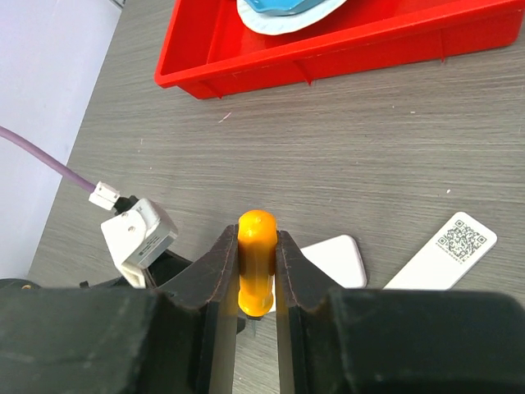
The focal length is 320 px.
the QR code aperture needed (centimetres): 3
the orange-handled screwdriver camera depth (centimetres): 12
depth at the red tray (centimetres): 31
